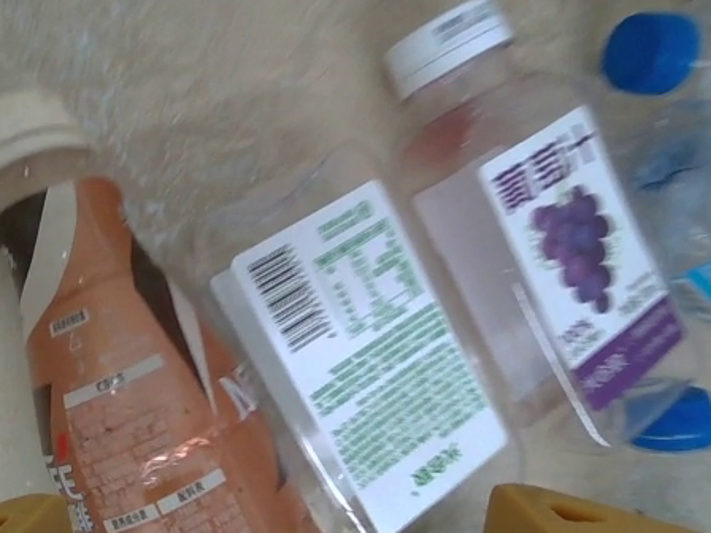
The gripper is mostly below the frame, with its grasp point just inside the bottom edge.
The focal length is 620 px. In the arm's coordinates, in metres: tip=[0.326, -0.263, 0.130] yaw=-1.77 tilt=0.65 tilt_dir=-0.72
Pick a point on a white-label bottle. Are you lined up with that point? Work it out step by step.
White-label bottle: pixel (362, 375)
Spot straight below the gripper: (188, 456)
Gap right in the picture: about 0.053 m
Gap up in the picture: about 0.019 m
Picture right, in the arm's axes = (cos(yaw), sin(yaw)) = (cos(-1.77), sin(-1.77)) = (-0.198, -0.980)
Picture up, in the arm's axes = (-sin(yaw), cos(yaw)) = (0.980, -0.198)
Move = gap right * picture right + gap up * picture up = 0.053 * (-0.198, -0.980) + 0.019 * (0.980, -0.198) = (0.008, -0.056) m
Goal = tip + move = (0.326, -0.263) + (0.008, -0.056) = (0.334, -0.319) m
Distance to move = sqrt(0.008^2 + (-0.056)^2) = 0.057 m
Lined up (within 0.02 m)? 0.057 >= 0.02, so no
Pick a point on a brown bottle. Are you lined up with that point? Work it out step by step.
Brown bottle: pixel (164, 502)
Spot straight below the gripper: (188, 456)
Gap right in the picture: about -0.005 m
Gap up in the picture: about -0.010 m
Picture right, in the arm's axes = (cos(yaw), sin(yaw)) = (cos(-1.77), sin(-1.77)) = (-0.198, -0.980)
Picture up, in the arm's axes = (-sin(yaw), cos(yaw)) = (0.980, -0.198)
Move = gap right * picture right + gap up * picture up = -0.005 * (-0.198, -0.980) + (-0.010) * (0.980, -0.198) = (-0.009, 0.007) m
Goal = tip + move = (0.326, -0.263) + (-0.009, 0.007) = (0.317, -0.256) m
Distance to move = sqrt((-0.009)^2 + 0.007^2) = 0.011 m
Lined up (within 0.02 m)? 0.011 < 0.02, so yes
